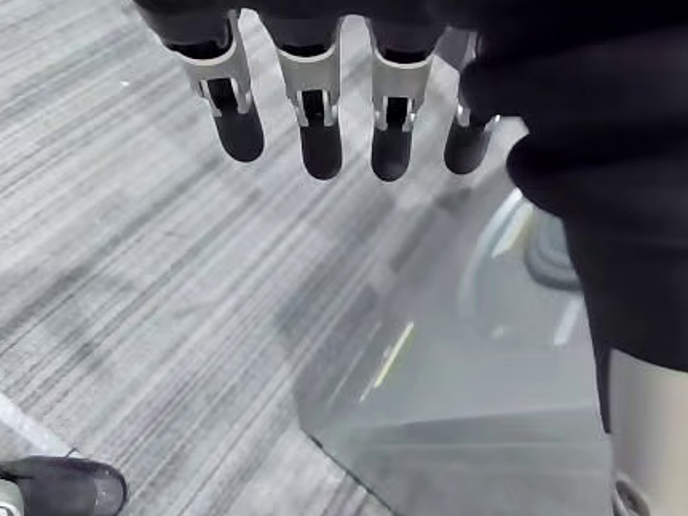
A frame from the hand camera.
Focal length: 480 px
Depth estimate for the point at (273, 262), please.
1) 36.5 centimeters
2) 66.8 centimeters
2
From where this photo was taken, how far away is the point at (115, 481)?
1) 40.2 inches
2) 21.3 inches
2
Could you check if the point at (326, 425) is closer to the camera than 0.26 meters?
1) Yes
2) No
2
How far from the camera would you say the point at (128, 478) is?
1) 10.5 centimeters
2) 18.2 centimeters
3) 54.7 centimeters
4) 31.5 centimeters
3
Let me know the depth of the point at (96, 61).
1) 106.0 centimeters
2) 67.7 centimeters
2
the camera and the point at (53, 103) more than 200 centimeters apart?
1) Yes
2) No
2
